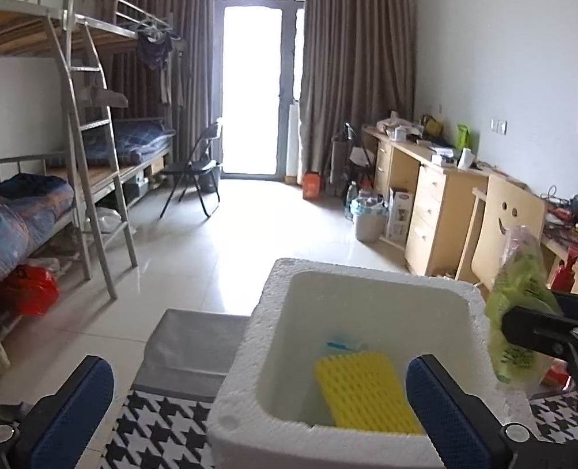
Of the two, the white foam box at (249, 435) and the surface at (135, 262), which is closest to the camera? the white foam box at (249, 435)
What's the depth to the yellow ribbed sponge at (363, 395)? 0.250 metres
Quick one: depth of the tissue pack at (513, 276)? 0.159 metres
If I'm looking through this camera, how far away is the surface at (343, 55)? 3.244 metres
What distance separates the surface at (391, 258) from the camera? 2.358 metres
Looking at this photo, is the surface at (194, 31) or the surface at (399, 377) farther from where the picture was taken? the surface at (194, 31)
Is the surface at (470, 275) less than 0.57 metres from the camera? nope
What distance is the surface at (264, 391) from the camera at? 0.174 metres
